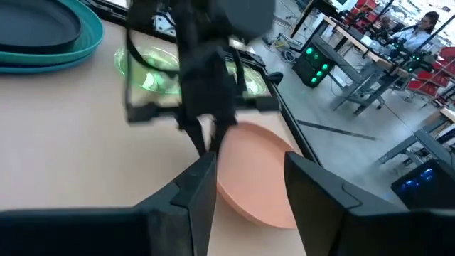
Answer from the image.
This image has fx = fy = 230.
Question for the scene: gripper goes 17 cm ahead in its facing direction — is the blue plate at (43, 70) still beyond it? yes
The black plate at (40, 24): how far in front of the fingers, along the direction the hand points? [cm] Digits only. 30.4
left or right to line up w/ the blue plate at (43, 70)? left
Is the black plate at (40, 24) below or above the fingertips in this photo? above
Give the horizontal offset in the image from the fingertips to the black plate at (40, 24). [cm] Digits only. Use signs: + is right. -30.8
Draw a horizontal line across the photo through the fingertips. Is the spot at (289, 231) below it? yes
